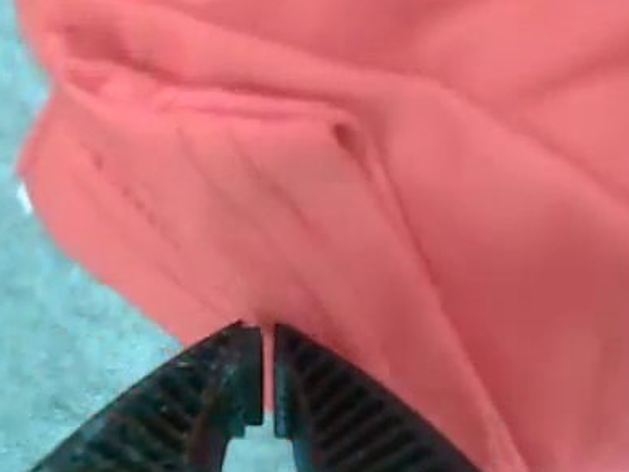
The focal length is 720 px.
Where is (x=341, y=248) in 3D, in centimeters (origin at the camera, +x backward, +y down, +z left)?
(-12.4, 0.2, -0.5)

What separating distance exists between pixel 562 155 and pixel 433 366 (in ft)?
0.152

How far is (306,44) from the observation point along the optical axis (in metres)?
0.108

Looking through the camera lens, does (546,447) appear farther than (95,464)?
Yes

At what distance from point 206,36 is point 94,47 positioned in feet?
0.056

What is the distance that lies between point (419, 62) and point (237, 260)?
4.6 cm

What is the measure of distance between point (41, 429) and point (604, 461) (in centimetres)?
11.5

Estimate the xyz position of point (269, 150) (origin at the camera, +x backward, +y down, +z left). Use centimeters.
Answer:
(-11.4, -1.3, 0.7)

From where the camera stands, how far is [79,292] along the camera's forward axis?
0.435 ft

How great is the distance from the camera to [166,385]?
0.109 metres

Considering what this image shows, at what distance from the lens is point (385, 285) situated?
127 millimetres

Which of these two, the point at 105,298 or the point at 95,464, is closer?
the point at 95,464

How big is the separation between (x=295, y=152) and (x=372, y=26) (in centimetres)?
2.2

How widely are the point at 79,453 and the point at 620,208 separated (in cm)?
8.8

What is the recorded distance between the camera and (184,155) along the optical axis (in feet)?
0.379

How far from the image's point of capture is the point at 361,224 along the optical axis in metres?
0.121

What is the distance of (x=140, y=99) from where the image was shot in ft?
0.368

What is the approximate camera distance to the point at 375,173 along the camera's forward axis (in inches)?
4.56

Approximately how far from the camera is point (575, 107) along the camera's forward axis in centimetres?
10.9

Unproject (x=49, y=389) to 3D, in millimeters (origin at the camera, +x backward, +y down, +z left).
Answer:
(-146, 31, 53)
